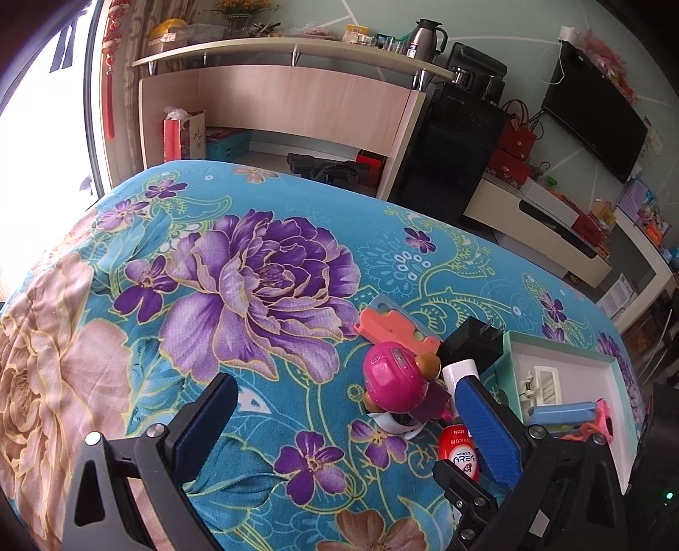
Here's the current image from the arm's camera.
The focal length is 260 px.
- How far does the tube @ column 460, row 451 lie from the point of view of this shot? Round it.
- 15 centimeters
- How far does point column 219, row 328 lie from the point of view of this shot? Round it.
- 19 centimeters
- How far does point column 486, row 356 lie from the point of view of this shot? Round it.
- 18 centimeters
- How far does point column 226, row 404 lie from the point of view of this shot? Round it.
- 9 centimeters
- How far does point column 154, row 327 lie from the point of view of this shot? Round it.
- 17 centimeters
